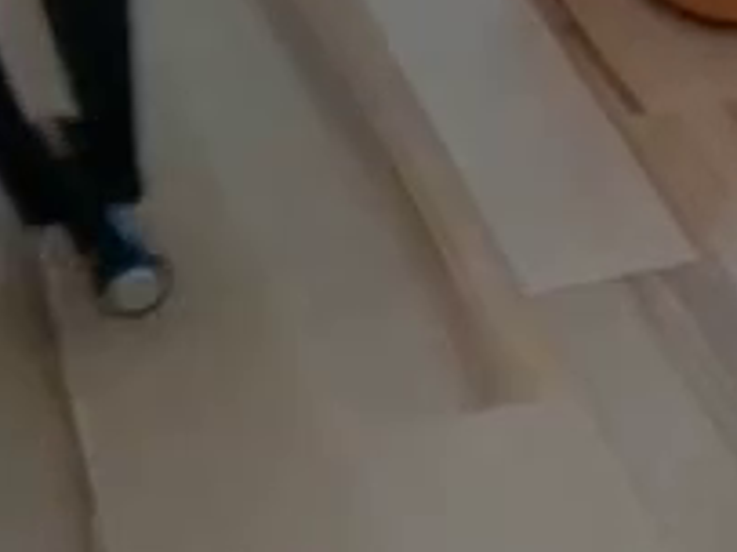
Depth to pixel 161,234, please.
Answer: The depth is 25.4 cm.
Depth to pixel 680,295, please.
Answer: The depth is 24.6 cm.
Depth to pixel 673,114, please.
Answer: The depth is 29.1 cm.
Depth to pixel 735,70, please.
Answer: The depth is 30.7 cm.
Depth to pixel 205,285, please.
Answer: The depth is 24.4 cm.
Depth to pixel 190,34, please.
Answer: The depth is 30.4 cm.
